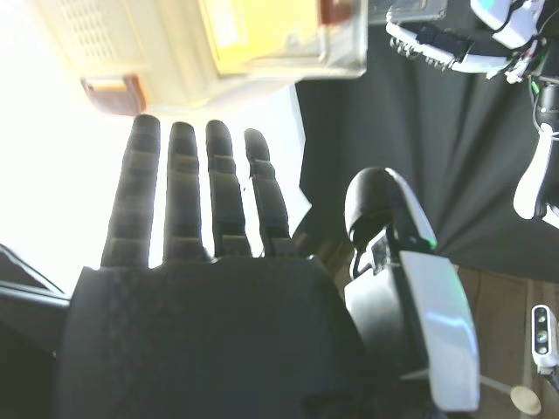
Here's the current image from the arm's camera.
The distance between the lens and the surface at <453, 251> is 986 mm.
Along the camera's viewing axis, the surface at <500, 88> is 670 mm out.
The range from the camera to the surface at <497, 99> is 684 mm.
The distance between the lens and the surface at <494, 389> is 1431 mm.
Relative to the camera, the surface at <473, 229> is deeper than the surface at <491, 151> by 148 mm.
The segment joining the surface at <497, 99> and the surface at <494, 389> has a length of 1554 mm.
